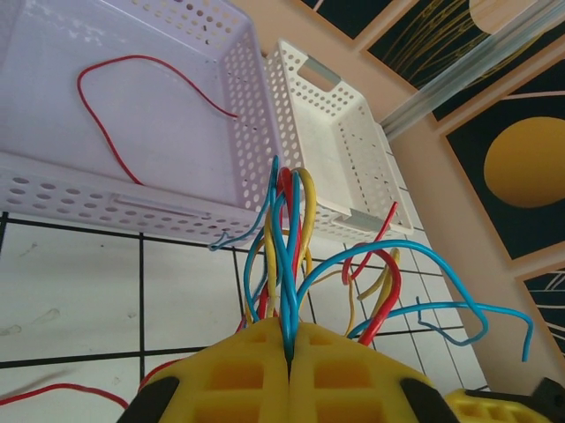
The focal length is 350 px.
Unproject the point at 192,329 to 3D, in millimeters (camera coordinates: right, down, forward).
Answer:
(-78, 101, 304)

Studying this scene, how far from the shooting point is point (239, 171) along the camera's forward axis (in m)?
0.419

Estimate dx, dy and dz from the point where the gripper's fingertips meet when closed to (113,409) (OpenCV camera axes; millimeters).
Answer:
(-117, 102, 146)

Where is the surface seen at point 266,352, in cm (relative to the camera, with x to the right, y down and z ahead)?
(-0.3, 3.0, 7.4)

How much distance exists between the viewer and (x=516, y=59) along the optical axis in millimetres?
708

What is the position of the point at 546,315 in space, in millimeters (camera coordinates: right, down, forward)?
(467, 181, 608)

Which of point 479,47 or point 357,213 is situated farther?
point 479,47

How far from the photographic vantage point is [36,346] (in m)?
0.229

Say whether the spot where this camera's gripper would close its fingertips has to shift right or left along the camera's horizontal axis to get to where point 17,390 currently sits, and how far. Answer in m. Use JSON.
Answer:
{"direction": "left", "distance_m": 0.164}

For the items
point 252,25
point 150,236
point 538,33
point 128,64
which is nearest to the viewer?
point 150,236

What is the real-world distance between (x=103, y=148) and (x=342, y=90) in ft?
1.400

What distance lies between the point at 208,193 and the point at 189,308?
13.2cm

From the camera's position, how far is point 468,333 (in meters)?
0.684

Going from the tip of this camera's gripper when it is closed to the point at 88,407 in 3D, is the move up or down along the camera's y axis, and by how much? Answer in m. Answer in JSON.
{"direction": "down", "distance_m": 0.096}

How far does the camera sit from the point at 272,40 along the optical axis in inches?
24.58

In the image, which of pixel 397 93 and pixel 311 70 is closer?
pixel 311 70

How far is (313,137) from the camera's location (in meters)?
0.606

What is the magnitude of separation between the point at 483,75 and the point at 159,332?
0.819 metres

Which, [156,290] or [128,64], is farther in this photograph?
[128,64]

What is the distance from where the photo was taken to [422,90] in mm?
818

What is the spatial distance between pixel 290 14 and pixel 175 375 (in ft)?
2.103

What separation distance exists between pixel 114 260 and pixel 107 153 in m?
0.106

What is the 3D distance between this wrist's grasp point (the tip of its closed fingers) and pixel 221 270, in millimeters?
268

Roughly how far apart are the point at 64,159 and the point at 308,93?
0.417 metres

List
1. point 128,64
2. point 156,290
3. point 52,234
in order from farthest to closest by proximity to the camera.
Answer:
point 128,64, point 156,290, point 52,234

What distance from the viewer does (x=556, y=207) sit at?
622 mm

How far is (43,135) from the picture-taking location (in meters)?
0.296
